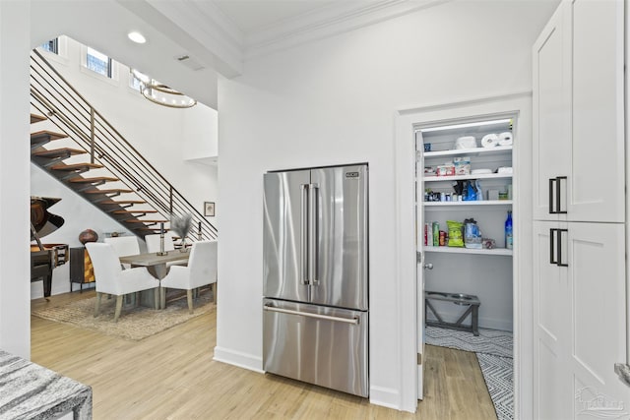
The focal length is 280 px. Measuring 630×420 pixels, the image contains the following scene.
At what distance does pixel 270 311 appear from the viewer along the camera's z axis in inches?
92.6

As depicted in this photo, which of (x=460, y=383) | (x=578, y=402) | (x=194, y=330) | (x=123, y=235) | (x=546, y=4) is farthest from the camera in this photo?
(x=123, y=235)

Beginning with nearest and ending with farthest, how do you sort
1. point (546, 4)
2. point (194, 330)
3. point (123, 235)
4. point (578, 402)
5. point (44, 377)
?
point (44, 377)
point (578, 402)
point (546, 4)
point (194, 330)
point (123, 235)

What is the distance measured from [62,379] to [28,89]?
1.14 meters

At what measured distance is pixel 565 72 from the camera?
4.04ft

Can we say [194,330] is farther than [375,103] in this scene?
Yes

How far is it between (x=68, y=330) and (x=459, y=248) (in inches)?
182

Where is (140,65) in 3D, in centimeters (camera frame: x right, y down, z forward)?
(-176, -146, 284)

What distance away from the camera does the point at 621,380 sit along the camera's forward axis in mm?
852

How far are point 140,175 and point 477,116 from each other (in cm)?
662

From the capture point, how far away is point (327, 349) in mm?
2131

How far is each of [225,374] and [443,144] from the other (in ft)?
11.2

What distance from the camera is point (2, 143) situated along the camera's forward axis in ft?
3.51

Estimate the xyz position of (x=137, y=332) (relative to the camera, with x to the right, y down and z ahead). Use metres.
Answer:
(-2.03, 1.41, 3.23)

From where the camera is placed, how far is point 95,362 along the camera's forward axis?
2.57 metres

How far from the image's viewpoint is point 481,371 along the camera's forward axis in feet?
8.01

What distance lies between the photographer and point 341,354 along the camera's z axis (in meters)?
2.10

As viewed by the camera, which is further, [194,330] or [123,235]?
[123,235]

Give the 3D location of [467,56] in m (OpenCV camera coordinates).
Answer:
(1.00, -1.01, 1.86)

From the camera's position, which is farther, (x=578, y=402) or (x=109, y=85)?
(x=109, y=85)

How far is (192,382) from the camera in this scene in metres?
2.29

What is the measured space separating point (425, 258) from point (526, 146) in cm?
220

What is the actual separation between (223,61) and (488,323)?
3967mm
